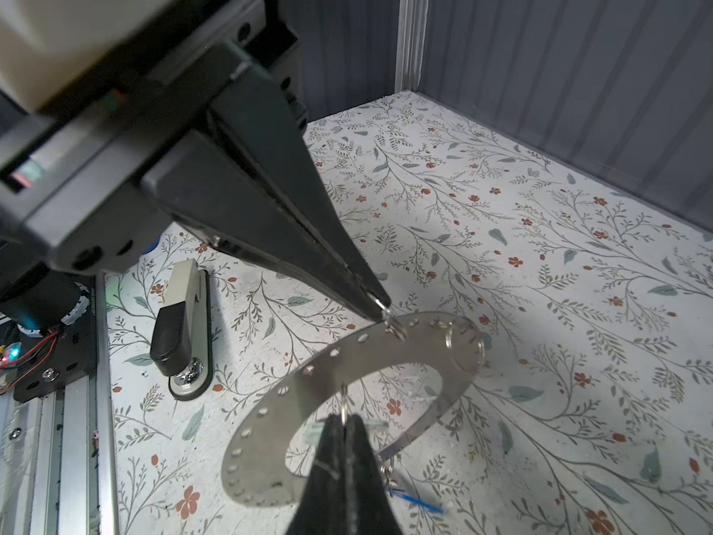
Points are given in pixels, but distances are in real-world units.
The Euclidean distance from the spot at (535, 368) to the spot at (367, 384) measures 17 centimetres.
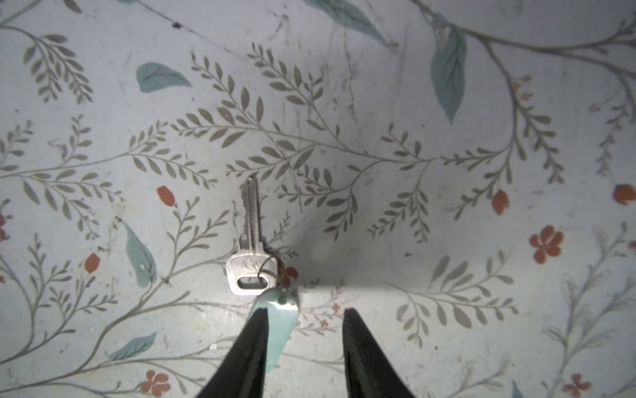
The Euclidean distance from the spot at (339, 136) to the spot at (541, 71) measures 9 centimetres.
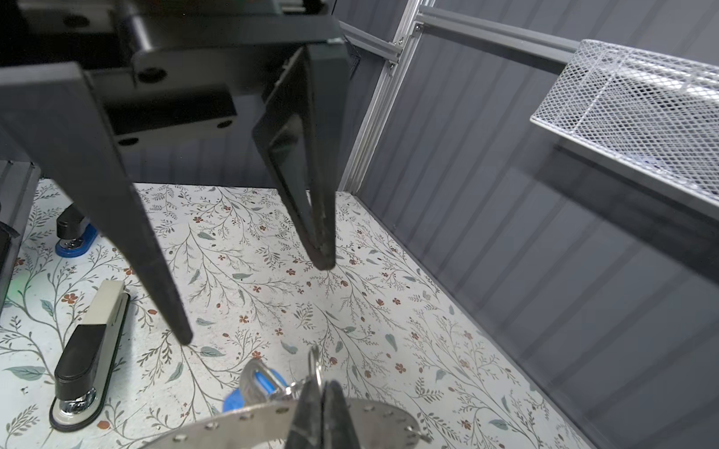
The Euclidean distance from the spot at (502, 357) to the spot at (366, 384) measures 30 centimetres.
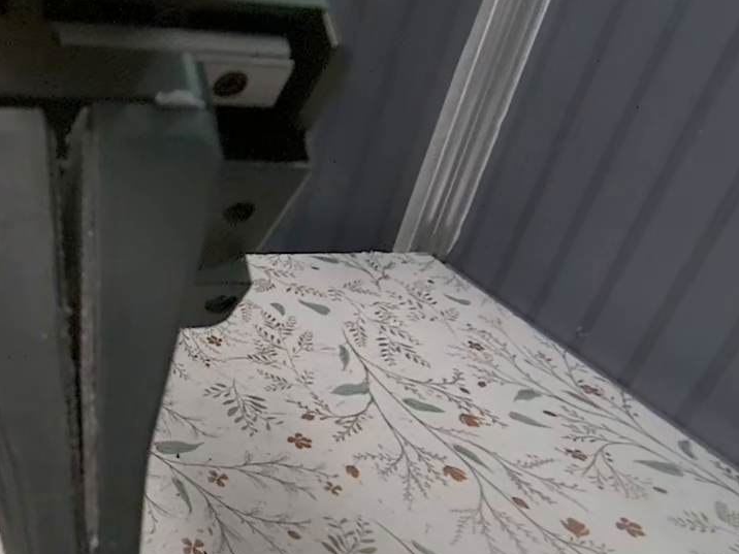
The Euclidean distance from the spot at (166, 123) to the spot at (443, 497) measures 43 centimetres.
